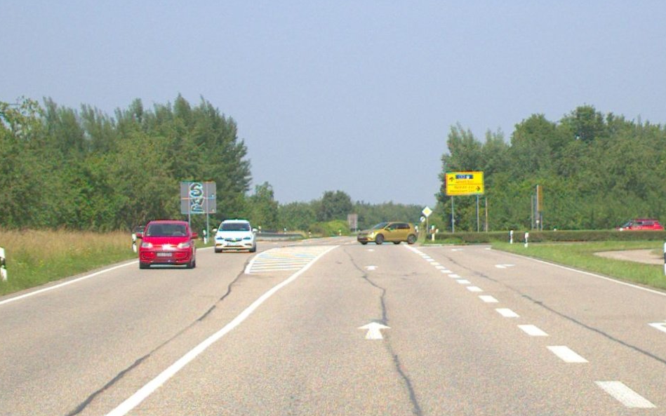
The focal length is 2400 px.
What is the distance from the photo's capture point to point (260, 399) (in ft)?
69.0

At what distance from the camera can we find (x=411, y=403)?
20.4 m

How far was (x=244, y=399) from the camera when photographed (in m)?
21.0

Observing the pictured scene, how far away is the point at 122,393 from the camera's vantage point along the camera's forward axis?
862 inches

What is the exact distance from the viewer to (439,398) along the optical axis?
20.9 meters

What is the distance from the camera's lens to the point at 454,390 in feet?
71.6

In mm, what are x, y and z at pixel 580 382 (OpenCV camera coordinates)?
(2356, 1650, 22791)

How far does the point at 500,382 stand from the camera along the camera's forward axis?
22892 millimetres

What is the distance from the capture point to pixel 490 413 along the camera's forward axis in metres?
19.2

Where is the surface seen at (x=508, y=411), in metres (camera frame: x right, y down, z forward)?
(1.43, 1.65, 19.57)

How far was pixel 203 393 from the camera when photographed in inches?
861

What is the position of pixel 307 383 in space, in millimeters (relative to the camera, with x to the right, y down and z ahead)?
(-250, 1675, 23055)
